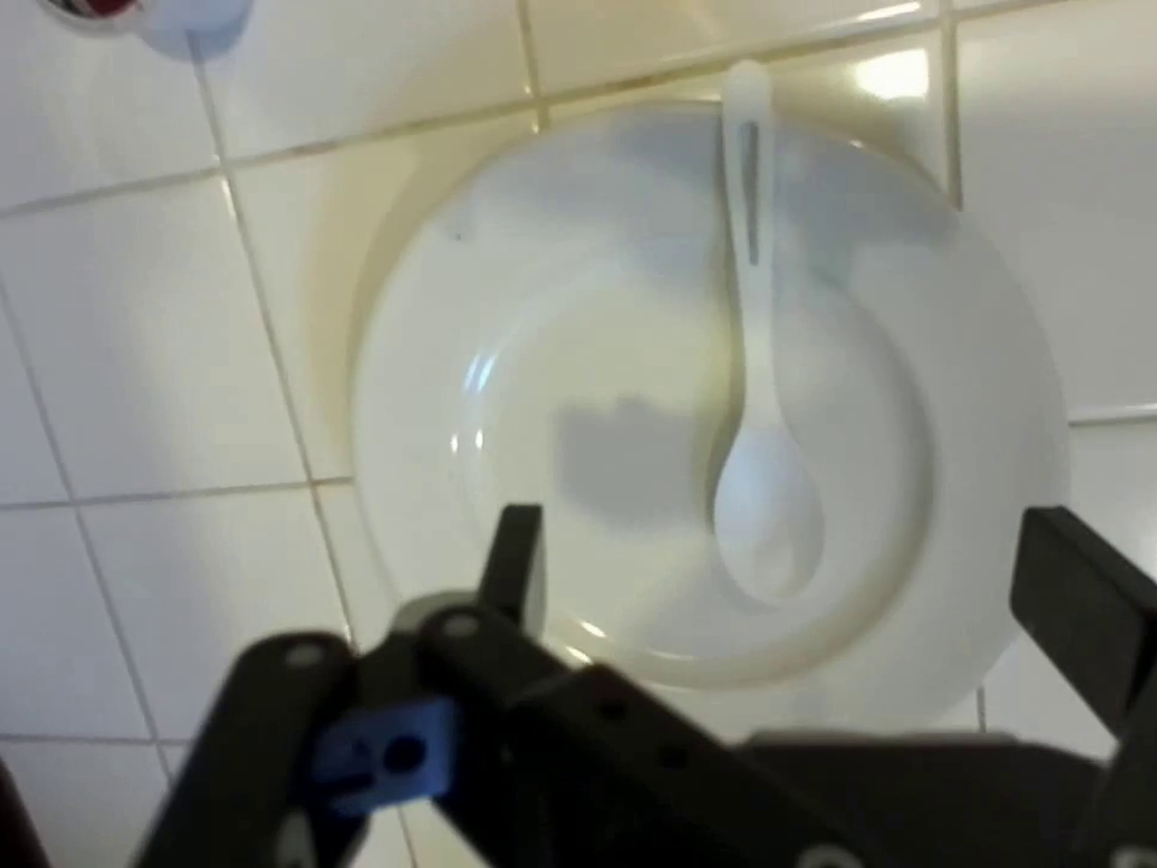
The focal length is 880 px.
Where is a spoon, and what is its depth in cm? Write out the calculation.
Pixel: (767, 510)
Opposite edges: (768, 78), (768, 603)
Span in the image = 603 − 78 = 525 px
Physical span ≈ 15.6 cm
Distance = focal length × physical span ÷ span in the image = 880 × 15.6 ÷ 525 = 26.1 cm
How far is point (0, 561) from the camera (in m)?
0.38
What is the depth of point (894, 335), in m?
0.24
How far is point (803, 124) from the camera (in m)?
0.23
